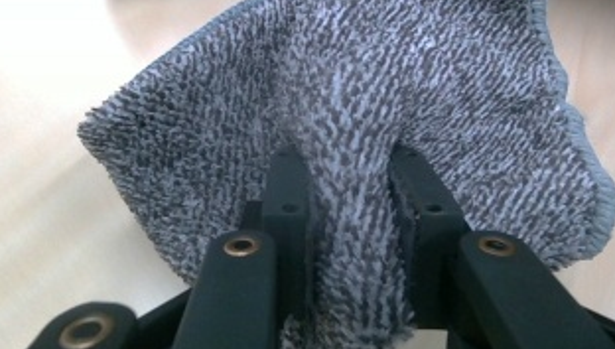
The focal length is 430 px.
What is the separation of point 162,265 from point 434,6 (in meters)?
0.11

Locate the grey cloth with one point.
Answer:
[379, 83]

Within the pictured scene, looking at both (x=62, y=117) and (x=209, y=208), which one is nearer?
(x=209, y=208)

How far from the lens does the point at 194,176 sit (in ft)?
0.38

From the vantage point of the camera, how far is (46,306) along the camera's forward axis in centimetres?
13.4

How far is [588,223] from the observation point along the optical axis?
0.286 ft

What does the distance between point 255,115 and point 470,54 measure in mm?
54

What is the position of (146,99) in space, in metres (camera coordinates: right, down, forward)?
(-0.039, -0.018, 0.103)

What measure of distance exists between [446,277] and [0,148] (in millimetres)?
166

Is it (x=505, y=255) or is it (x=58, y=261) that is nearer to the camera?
(x=505, y=255)

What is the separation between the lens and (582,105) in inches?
7.47

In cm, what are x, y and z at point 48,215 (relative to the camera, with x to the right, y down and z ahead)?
(-9.0, 1.4, 14.8)

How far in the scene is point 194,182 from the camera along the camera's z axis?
11.5 centimetres

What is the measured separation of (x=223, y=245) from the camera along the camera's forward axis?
0.227 ft

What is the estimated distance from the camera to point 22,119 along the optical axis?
0.17 meters

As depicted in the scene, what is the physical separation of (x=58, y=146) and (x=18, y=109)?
27 millimetres

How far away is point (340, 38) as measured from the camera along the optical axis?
0.322 feet

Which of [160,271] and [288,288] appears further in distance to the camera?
[160,271]
